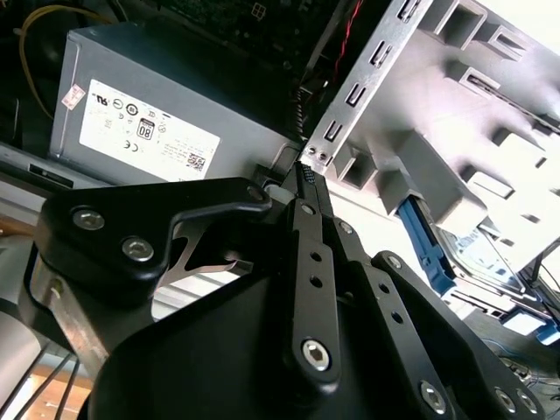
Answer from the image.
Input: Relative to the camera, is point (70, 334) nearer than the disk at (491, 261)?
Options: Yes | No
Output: Yes
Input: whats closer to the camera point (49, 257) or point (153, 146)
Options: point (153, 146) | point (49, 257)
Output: point (49, 257)
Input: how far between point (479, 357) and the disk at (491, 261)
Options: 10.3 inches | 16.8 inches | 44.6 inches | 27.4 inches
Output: 10.3 inches
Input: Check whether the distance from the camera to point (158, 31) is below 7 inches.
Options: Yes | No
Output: No
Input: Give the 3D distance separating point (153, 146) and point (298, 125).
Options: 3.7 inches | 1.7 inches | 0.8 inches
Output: 3.7 inches
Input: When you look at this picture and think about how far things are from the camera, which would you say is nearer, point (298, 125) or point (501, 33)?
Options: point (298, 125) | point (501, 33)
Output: point (298, 125)
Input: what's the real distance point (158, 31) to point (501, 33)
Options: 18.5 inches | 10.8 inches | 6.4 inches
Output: 10.8 inches
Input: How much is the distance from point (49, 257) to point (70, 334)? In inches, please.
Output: 0.7 inches
